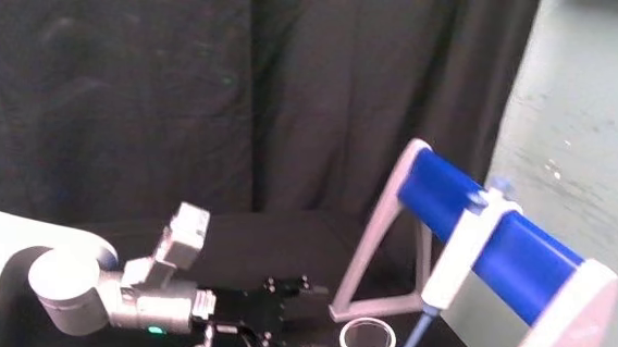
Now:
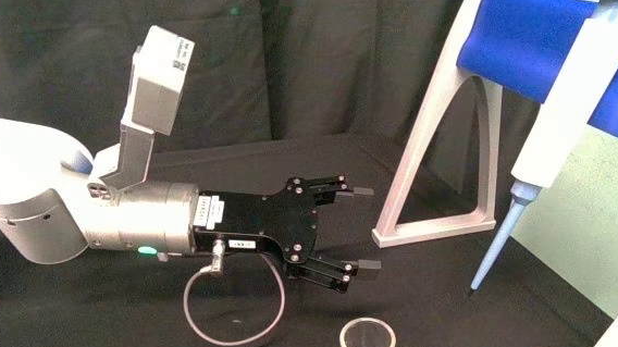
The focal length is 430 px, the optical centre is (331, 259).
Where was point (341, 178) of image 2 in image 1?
[304, 278]
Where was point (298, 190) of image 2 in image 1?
[271, 289]
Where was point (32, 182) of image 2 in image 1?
[79, 282]
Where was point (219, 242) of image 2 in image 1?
[210, 327]
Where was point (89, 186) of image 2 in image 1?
[121, 288]
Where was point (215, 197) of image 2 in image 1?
[209, 291]
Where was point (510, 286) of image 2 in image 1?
out of view
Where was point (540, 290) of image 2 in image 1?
out of view
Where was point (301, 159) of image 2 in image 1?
[277, 232]
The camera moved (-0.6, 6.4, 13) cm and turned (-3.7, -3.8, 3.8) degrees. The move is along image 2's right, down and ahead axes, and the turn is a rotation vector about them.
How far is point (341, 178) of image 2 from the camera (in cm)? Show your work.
Same point in image 1: (304, 278)
Lens distortion: small
With the camera's turn undone = (304, 278) rotated by (3.7, 3.8, -3.8) degrees = (333, 251)
Shift in y = 251 − 178 = 73 px
Pixels from centre = 251 − 259 = -8 px
Depth = (focal length × move down − pixels from centre × move ahead) / shift = (430 × 6.4 − (-8) × 13) / 73 = (2752 − (-104)) / 73 = 2856 / 73 = 39.1 cm
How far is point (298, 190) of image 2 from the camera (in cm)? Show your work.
Same point in image 1: (271, 289)
Lens distortion: small
With the camera's turn undone = (271, 289) rotated by (3.7, 3.8, -3.8) degrees = (301, 264)
Shift in y = 264 − 190 = 74 px
Pixels from centre = 264 − 259 = 5 px
Depth = (focal length × move down − pixels from centre × move ahead) / shift = (430 × 6.4 − 5 × 13) / 74 = (2752 − 65) / 74 = 2687 / 74 = 36.3 cm
